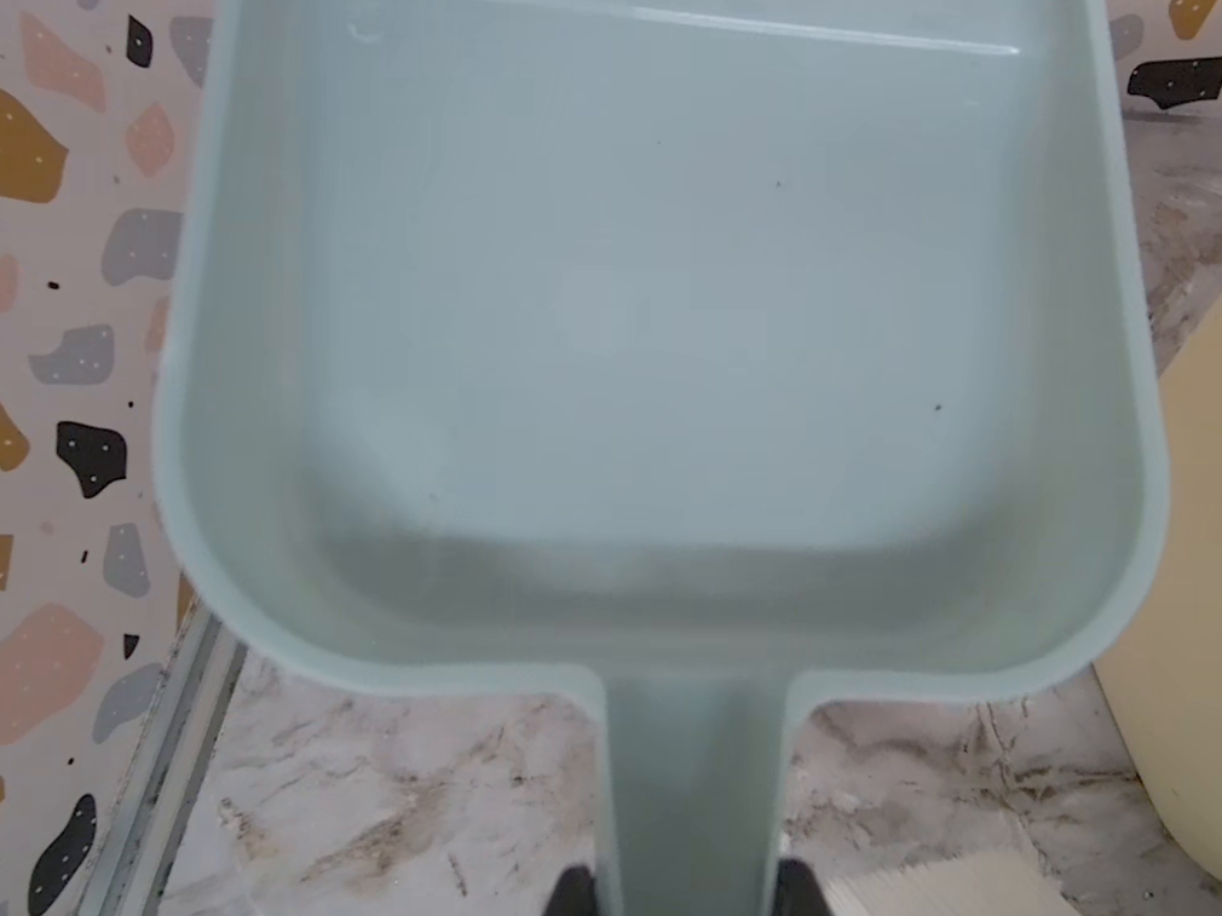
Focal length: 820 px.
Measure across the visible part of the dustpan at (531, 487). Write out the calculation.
True size ≈ 11.5 cm
Edge pixels: (153, 434), (1153, 574)
Apparent size = √((1153 - 153)² + (574 - 434)²) = 1010 px
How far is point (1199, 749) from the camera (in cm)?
29.7
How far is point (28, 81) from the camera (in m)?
0.335
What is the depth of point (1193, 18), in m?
0.493
